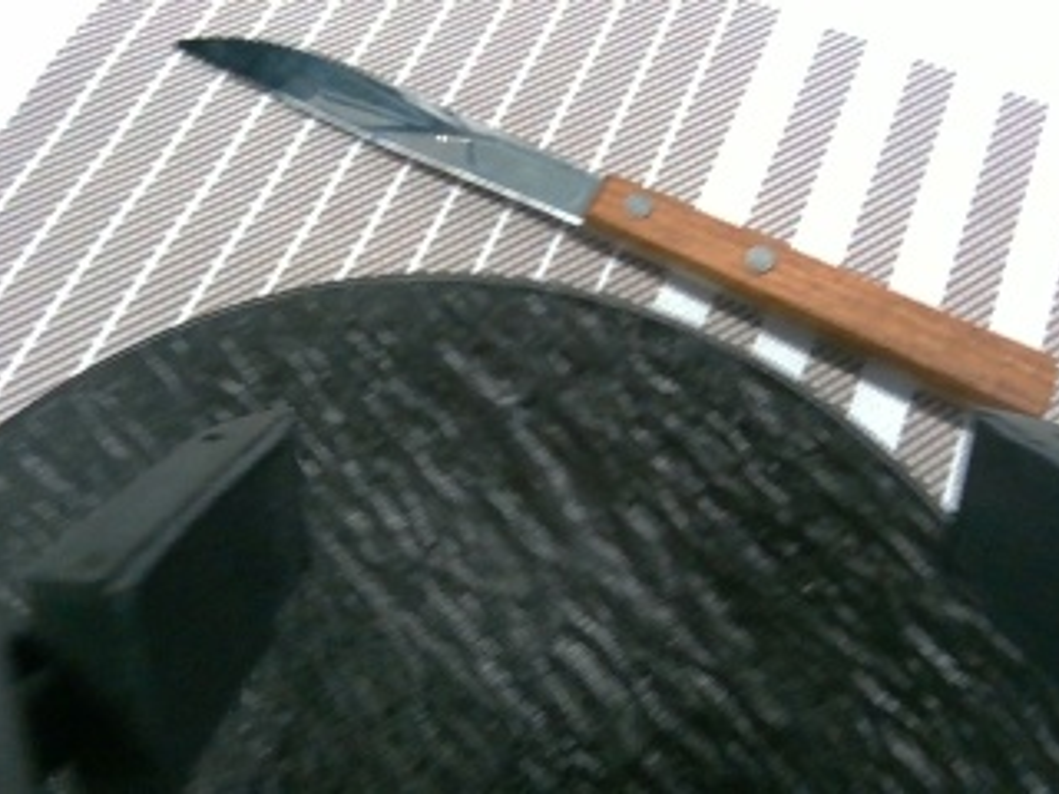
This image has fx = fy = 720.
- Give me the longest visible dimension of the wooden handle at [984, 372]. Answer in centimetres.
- ~9.5 cm
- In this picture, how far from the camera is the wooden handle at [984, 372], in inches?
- ~5.4 in
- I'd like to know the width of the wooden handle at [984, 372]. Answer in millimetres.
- ~12 mm
